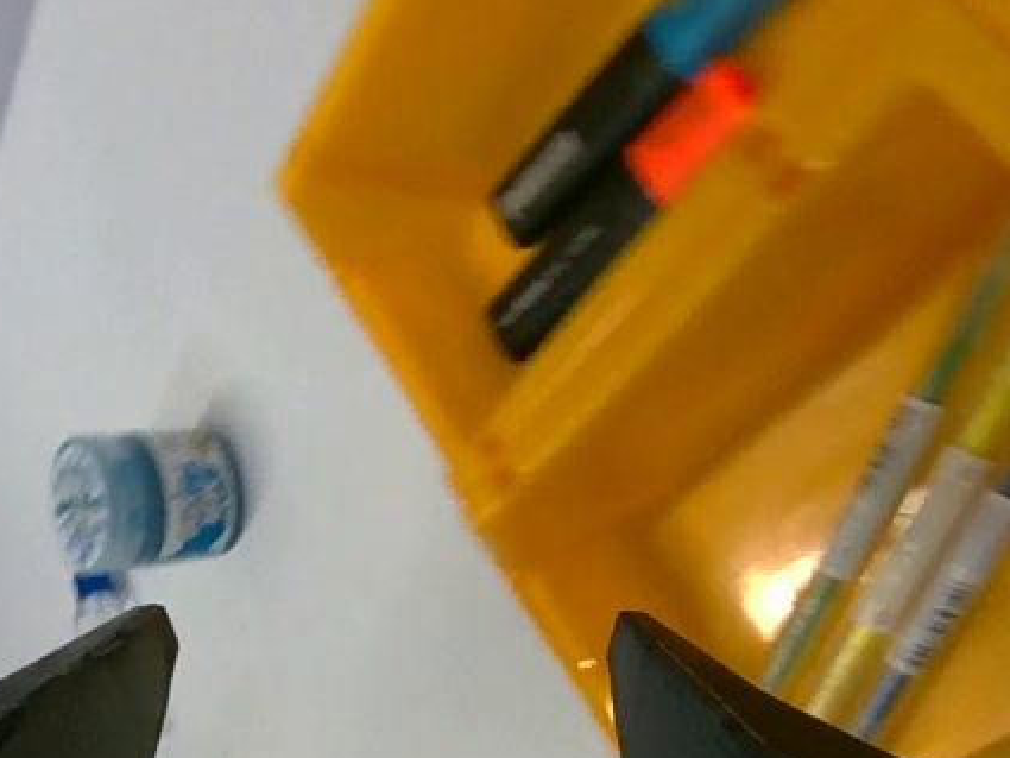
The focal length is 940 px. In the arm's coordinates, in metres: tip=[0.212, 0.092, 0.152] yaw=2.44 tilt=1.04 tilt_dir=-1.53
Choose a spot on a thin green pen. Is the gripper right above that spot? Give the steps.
Thin green pen: at (906, 440)
Where the gripper would land: (819, 525)
Gap right in the image ≈ 0.022 m
Gap up in the image ≈ 0.024 m
Image right, in the arm's axes = (cos(yaw), sin(yaw)) = (cos(2.44), sin(2.44)) = (-0.764, 0.645)
Image up, in the arm's axes = (-sin(yaw), cos(yaw)) = (-0.645, -0.764)
Move = gap right × image right + gap up × image up = 0.022 × (-0.764, 0.645) + 0.024 × (-0.645, -0.764) = (-0.032, -0.004) m
Target = tip + move = (0.212, 0.092) + (-0.032, -0.004) = (0.180, 0.088) m
Distance to move = √((-0.032)² + (-0.004)²) = 0.032 m
Lined up (within 0.02 m)? 0.032 ≥ 0.02, so no
